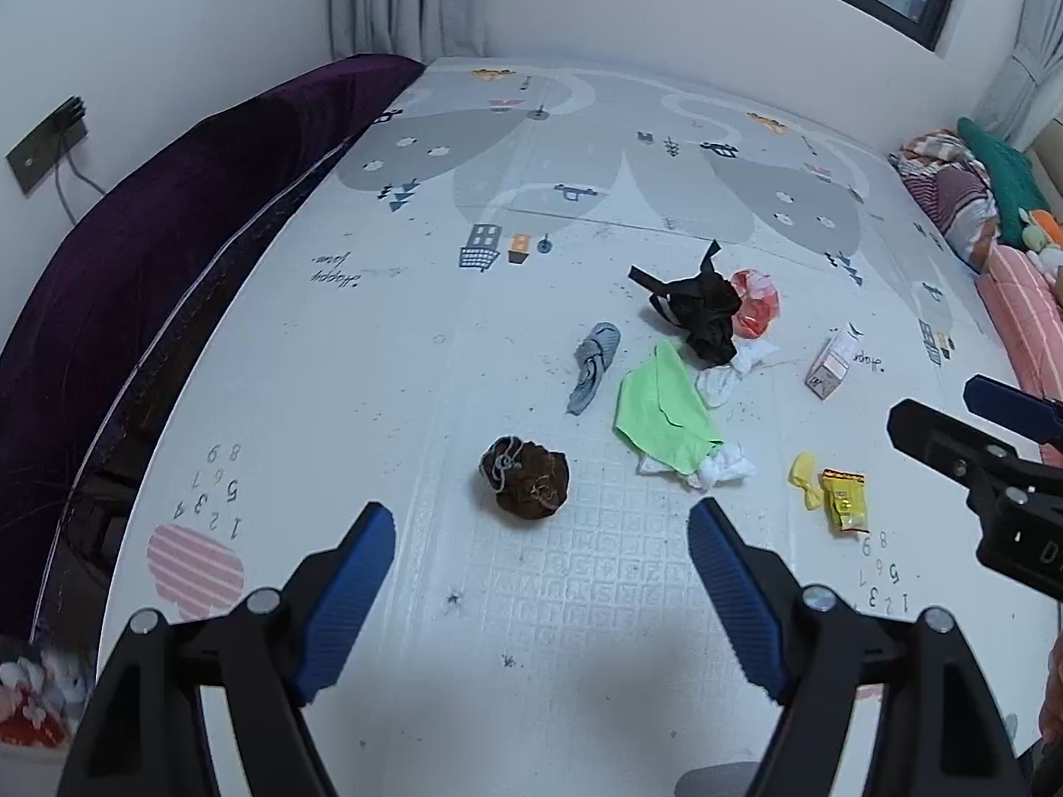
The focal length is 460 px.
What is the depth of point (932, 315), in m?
0.660
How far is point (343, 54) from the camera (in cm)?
103.3
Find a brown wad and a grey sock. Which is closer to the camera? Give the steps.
Brown wad: at (525, 477), depth ≈ 39.0 cm
Grey sock: at (594, 364), depth ≈ 51.3 cm
Depths: 39.0 < 51.3
Closer: brown wad
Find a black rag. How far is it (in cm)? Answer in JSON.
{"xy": [699, 307], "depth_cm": 53.1}
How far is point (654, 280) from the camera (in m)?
0.593
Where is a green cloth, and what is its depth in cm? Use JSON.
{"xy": [662, 406], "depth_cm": 50.3}
